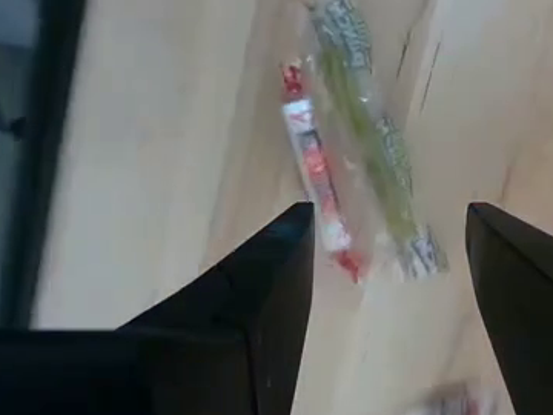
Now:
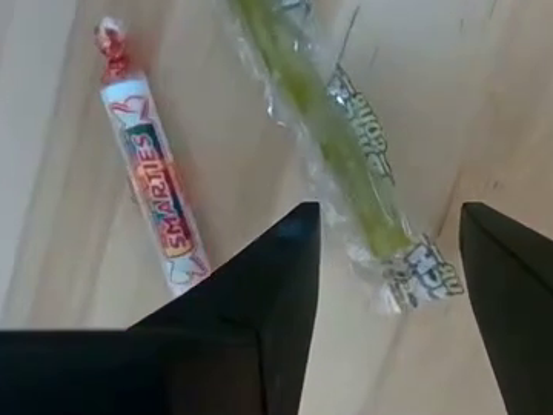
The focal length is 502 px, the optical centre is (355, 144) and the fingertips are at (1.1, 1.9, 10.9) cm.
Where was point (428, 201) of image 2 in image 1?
[491, 176]
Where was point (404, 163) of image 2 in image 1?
[471, 151]
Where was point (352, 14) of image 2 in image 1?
[435, 48]
